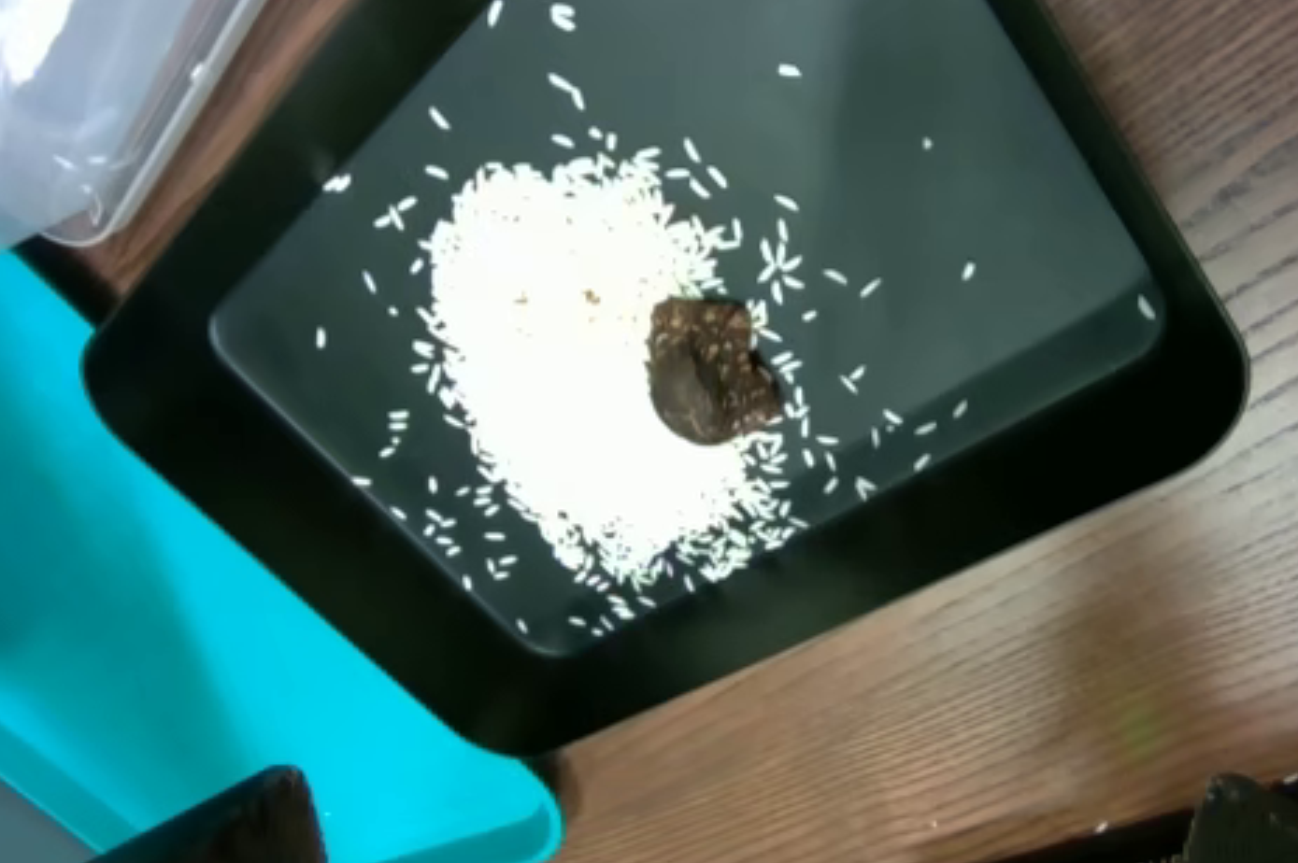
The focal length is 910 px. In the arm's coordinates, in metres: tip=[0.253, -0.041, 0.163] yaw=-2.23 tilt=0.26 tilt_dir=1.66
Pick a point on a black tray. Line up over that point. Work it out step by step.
Black tray: pixel (1108, 390)
Where the gripper would land: (881, 252)
Offset right in the picture ~ 0.062 m
Offset up in the picture ~ -0.031 m
Picture right, in the arm's axes = (cos(yaw), sin(yaw)) = (cos(-2.23), sin(-2.23)) = (-0.612, -0.790)
Picture up, in the arm's axes = (-sin(yaw), cos(yaw)) = (0.790, -0.612)
Move = offset right * picture right + offset up * picture up = 0.062 * (-0.612, -0.790) + (-0.031) * (0.790, -0.612) = (-0.062, -0.030) m
New position = tip + move = (0.253, -0.041) + (-0.062, -0.030) = (0.191, -0.071) m
Length of the move = sqrt((-0.062)**2 + (-0.030)**2) = 0.069 m
Lined up before moving (within 0.02 m)? 0.069 >= 0.02, so no
